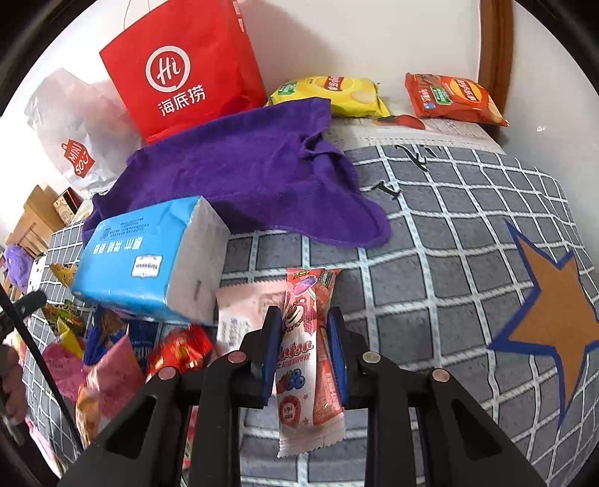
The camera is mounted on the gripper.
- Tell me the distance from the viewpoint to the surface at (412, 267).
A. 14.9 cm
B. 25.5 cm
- A.
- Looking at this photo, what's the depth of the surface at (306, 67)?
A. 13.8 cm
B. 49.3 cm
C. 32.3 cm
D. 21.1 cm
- C.
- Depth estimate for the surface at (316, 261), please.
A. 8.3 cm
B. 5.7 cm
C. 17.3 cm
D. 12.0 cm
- C.
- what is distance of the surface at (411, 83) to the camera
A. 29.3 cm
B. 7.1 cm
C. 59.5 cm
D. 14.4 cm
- A.
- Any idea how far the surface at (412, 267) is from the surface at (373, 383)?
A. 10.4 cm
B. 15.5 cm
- A.
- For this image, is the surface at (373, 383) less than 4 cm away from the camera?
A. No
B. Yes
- A.
